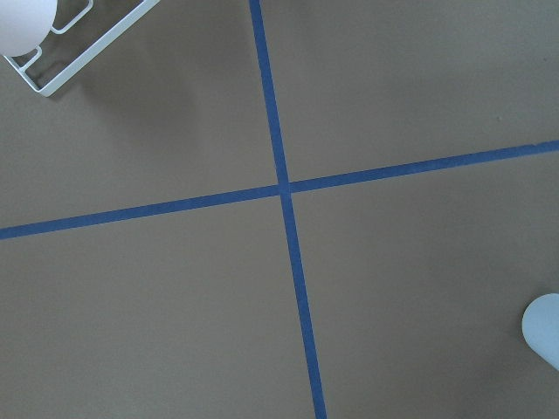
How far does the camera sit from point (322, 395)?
1.211ft

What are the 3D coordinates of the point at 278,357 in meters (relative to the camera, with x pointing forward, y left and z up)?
(0.370, 0.002, -0.133)

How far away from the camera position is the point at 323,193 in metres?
0.37

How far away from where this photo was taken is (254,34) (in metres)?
0.38

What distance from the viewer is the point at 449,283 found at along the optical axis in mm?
370

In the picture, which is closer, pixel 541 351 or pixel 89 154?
pixel 541 351

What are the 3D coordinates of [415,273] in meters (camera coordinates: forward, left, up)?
(0.370, -0.123, -0.056)

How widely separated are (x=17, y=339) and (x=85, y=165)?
0.563 feet

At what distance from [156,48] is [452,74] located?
273 millimetres

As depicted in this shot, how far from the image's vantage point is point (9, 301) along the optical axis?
0.37m

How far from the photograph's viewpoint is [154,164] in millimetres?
374

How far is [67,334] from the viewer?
371 millimetres

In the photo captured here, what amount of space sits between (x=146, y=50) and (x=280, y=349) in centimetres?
30.2

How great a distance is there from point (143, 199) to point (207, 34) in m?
0.16

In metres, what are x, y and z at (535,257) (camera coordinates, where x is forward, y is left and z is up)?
(0.370, -0.234, -0.042)

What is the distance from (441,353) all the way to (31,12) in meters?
0.42

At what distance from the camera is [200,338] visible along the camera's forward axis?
37.1 centimetres

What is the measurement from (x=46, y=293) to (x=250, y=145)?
23.1 cm

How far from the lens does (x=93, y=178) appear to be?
1.226 feet

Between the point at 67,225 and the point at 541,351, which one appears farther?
the point at 67,225
